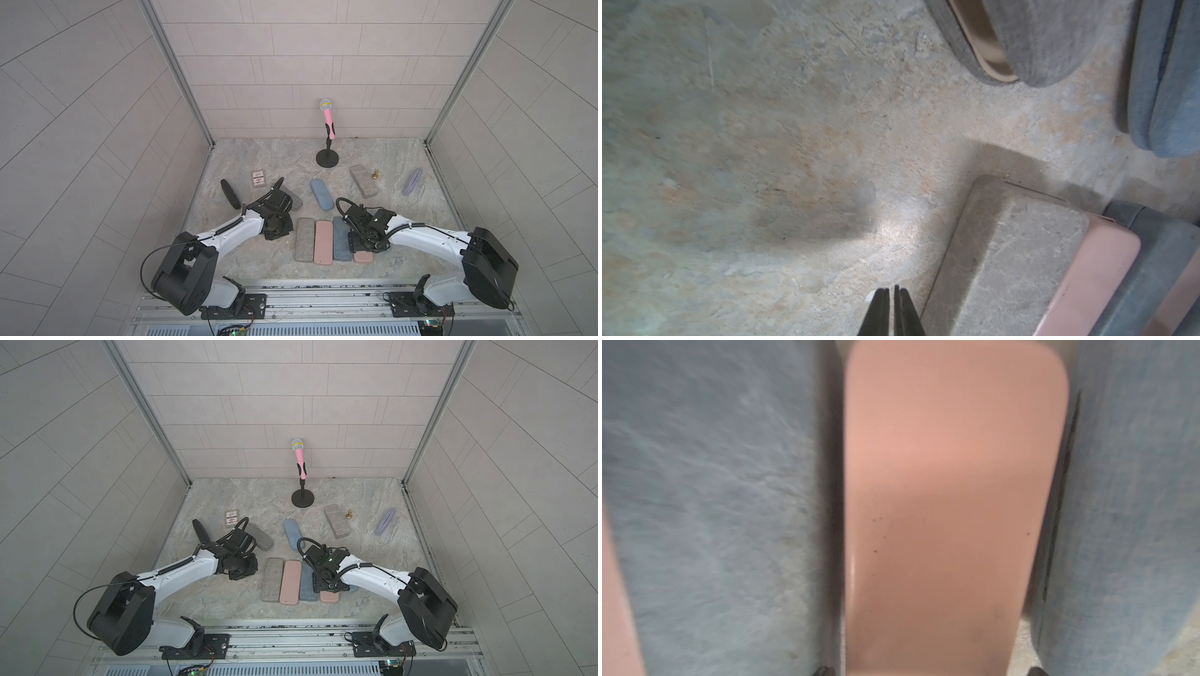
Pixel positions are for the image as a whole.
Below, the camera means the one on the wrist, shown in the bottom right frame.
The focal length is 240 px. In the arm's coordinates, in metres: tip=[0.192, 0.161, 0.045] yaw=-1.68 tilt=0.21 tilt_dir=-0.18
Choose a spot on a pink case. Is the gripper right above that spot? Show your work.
Pink case: pixel (952, 460)
Where the gripper would land: (932, 673)
Gap right in the image ~ 0.006 m
Gap up in the image ~ 0.074 m
Image right, in the arm's axes = (cos(yaw), sin(yaw)) = (cos(-1.68), sin(-1.68)) = (-0.109, -0.994)
Image up, in the arm's axes = (-sin(yaw), cos(yaw)) = (0.994, -0.109)
Move = gap right * image right + gap up * image up = 0.006 * (-0.109, -0.994) + 0.074 * (0.994, -0.109) = (0.073, -0.014) m
Target = tip + move = (0.192, 0.161) + (0.073, -0.014) = (0.265, 0.147) m
Length of the move = sqrt(0.073**2 + (-0.014)**2) = 0.074 m
Lined up (within 0.02 m)? 0.074 >= 0.02, so no
